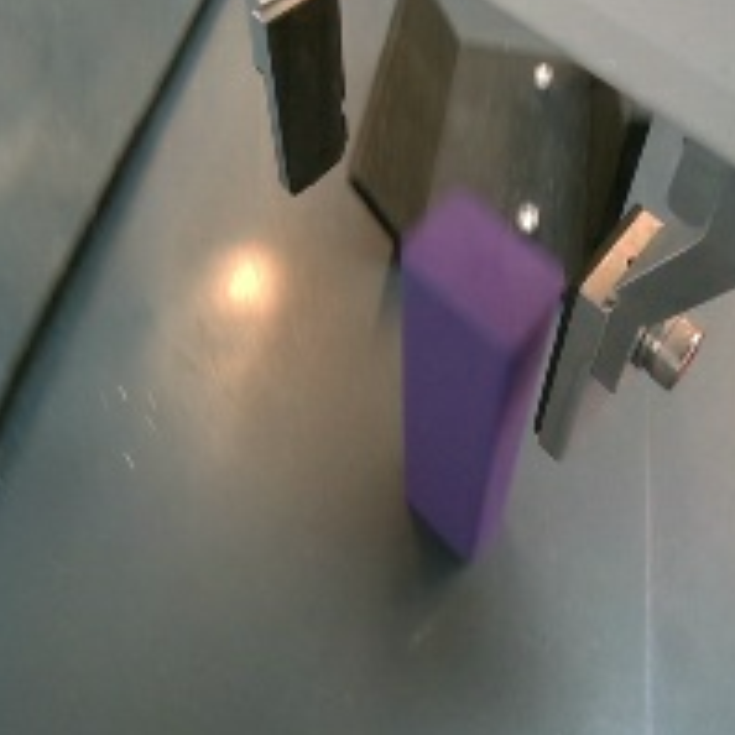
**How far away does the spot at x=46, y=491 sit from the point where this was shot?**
22.4 centimeters.

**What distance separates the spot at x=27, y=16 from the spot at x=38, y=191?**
6.3 centimeters.

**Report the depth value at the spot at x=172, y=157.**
29.8 centimeters.

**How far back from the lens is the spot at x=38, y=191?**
25.6 centimeters.

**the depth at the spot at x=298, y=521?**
21.3 centimeters.

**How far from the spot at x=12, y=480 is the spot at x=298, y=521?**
11.2 centimeters.

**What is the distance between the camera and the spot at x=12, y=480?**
22.7 centimeters.

